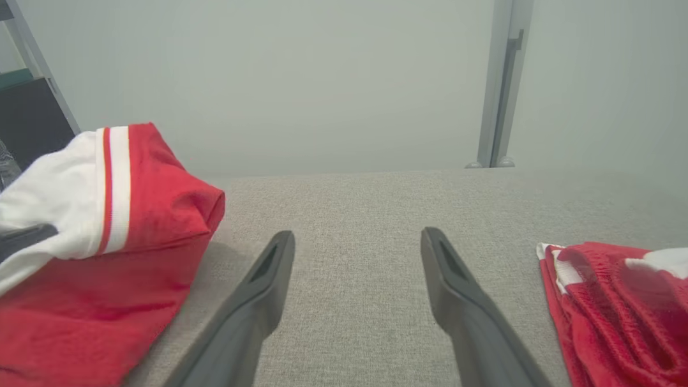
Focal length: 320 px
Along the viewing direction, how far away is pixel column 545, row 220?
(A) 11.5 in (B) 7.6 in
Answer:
(A) 11.5 in
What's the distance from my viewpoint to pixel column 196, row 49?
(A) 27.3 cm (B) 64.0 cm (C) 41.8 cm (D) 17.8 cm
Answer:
(B) 64.0 cm
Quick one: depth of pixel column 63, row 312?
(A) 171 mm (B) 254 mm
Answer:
(A) 171 mm
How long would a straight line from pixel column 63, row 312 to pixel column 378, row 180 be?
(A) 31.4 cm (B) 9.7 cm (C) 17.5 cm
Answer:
(A) 31.4 cm
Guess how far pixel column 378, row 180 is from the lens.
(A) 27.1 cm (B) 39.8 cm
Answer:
(B) 39.8 cm
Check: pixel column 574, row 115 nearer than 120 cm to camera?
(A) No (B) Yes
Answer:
(B) Yes
